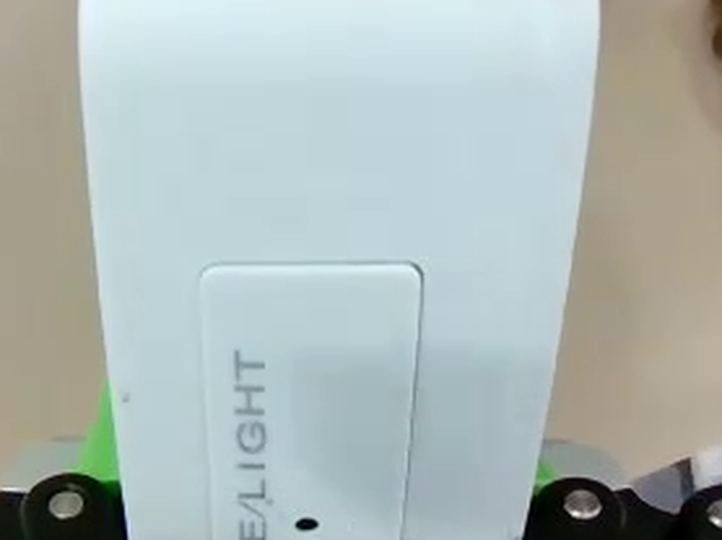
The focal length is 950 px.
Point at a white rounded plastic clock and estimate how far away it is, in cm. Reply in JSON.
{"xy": [331, 162], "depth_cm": 7.9}
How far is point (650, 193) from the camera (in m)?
0.372
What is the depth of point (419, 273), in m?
0.083
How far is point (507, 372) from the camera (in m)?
0.087
